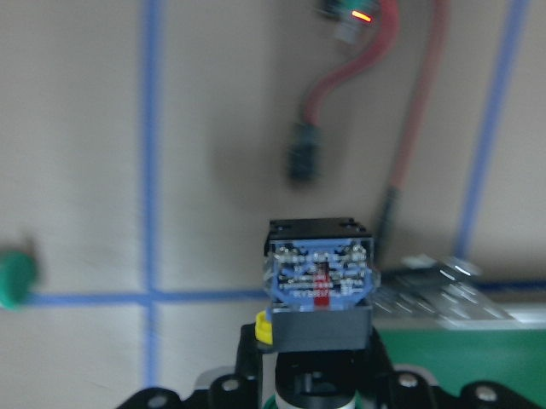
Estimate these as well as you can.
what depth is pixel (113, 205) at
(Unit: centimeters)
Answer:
roughly 27.2 centimeters
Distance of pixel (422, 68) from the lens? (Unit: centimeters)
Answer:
roughly 28.9 centimeters
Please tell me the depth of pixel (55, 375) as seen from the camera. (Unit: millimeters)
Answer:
roughly 300 millimeters
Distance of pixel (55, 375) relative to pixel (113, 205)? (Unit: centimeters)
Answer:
roughly 14.4 centimeters
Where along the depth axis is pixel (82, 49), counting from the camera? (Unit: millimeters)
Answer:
roughly 241 millimeters
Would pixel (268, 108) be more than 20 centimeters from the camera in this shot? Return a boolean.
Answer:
true
